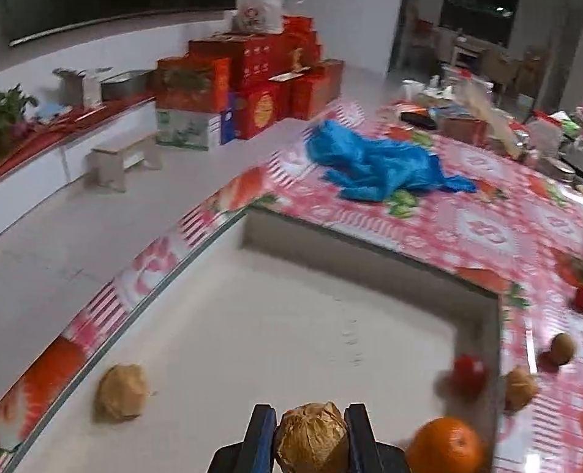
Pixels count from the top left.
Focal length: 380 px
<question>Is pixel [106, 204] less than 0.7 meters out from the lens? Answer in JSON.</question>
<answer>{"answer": false}</answer>
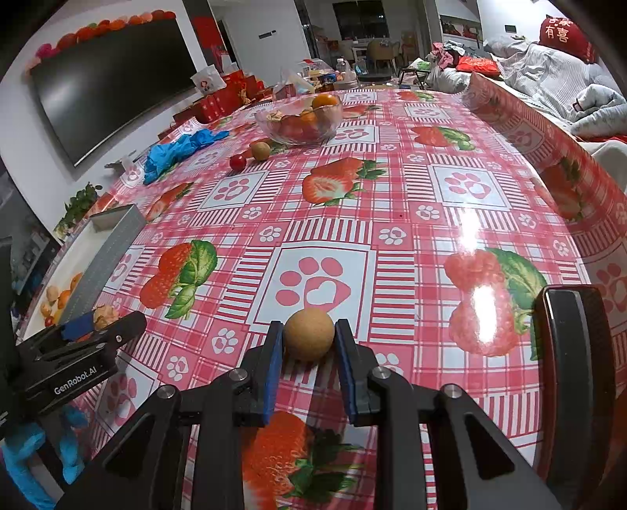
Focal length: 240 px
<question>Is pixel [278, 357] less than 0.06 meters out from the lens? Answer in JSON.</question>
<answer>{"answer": false}</answer>
